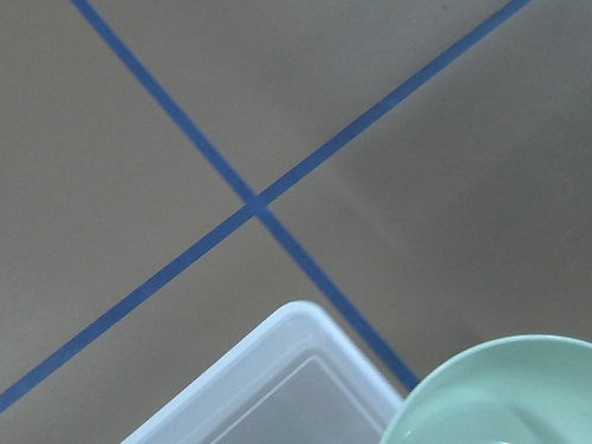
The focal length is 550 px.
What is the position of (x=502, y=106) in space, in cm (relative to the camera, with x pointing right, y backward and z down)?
(14.0, -37.0, -7.8)

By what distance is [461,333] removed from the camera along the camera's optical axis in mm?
328

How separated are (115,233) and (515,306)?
0.261 m

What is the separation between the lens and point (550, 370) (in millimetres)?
208

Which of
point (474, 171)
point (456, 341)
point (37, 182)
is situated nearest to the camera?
point (456, 341)

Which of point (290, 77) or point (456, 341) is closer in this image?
point (456, 341)

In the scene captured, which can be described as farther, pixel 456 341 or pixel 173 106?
pixel 173 106

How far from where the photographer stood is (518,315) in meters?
0.327

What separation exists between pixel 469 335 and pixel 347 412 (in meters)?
0.087

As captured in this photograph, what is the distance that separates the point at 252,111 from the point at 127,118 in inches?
3.47

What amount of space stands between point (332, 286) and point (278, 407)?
8.1 centimetres

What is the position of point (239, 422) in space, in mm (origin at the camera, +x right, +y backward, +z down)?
(-34, -322, 118)

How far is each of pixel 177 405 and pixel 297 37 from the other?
0.263 m

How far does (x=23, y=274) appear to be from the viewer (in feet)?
1.202

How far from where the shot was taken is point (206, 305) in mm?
348

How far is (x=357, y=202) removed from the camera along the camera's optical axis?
360 millimetres

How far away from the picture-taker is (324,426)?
1.042 ft

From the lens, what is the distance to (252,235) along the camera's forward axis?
1.179 feet

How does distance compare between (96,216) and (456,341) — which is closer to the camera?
(456,341)

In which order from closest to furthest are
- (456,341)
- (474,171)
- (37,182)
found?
(456,341)
(474,171)
(37,182)

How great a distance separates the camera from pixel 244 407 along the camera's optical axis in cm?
32.2

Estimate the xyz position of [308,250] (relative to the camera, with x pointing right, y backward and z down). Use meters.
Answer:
(0.008, -0.353, 0.019)

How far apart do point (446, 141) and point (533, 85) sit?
2.89 inches
